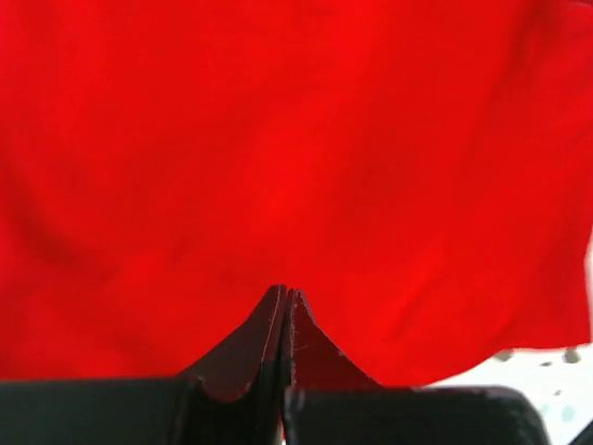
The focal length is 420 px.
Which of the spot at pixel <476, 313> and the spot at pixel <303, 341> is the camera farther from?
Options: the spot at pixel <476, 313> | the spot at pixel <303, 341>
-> the spot at pixel <476, 313>
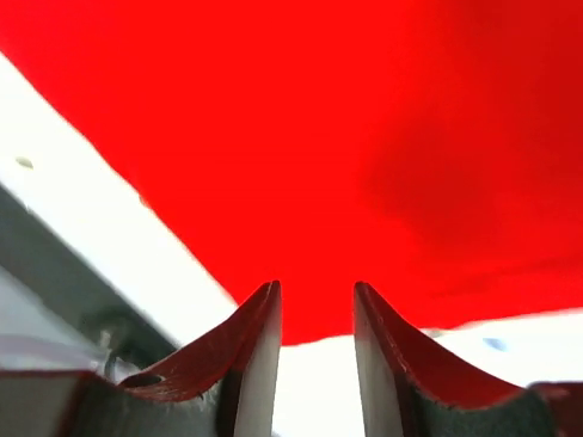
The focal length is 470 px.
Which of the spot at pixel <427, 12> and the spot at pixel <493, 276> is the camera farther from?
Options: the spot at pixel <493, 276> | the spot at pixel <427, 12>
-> the spot at pixel <493, 276>
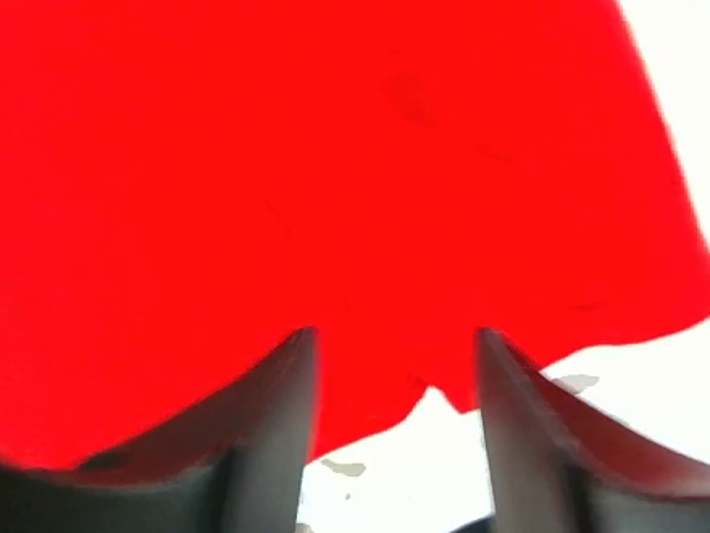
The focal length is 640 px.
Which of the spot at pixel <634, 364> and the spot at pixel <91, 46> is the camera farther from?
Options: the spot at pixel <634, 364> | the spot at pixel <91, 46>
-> the spot at pixel <634, 364>
